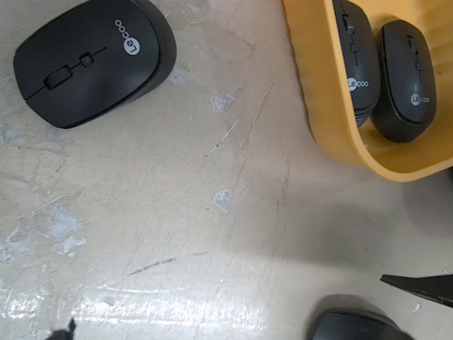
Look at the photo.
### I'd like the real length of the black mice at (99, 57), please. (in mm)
95 millimetres

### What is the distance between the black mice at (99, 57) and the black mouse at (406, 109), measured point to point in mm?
232 millimetres

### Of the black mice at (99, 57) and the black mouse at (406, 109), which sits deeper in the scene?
the black mouse

